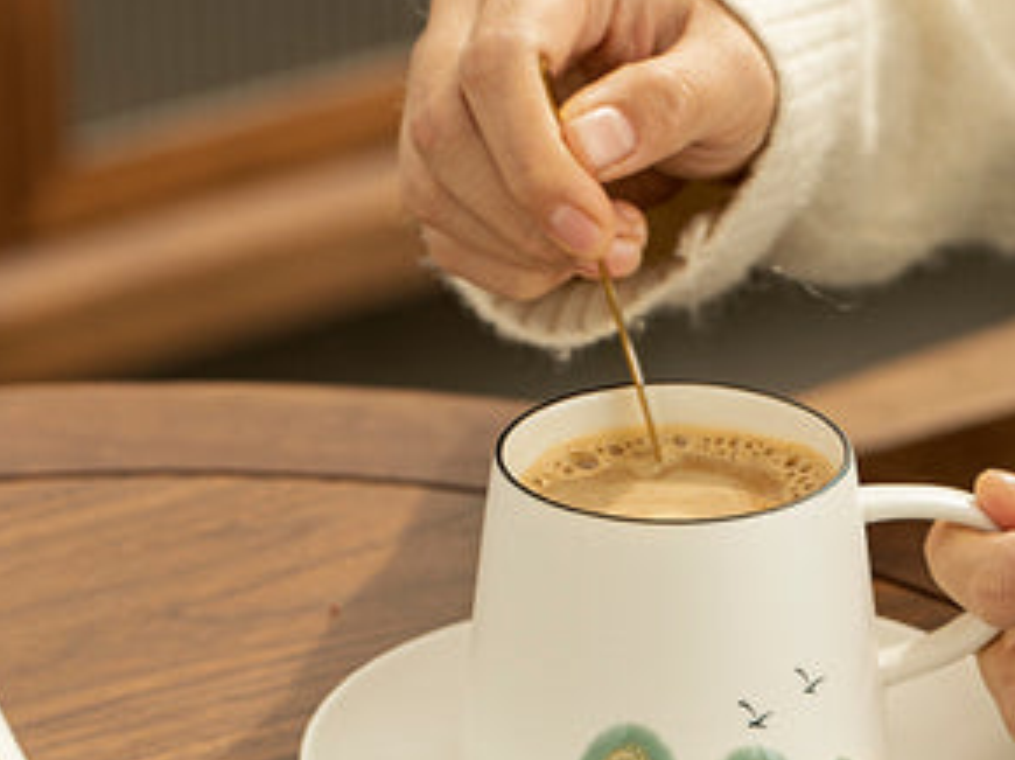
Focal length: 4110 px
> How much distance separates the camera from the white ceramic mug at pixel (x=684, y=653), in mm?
818mm
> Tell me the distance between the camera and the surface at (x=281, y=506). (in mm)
1014mm
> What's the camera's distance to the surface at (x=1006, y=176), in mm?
1202mm
